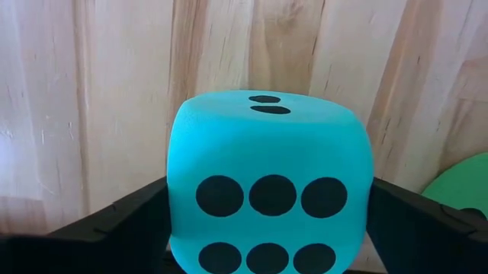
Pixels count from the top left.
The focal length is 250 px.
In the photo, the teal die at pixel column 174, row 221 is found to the left of the gripper.
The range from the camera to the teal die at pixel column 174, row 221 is 8.9 centimeters.
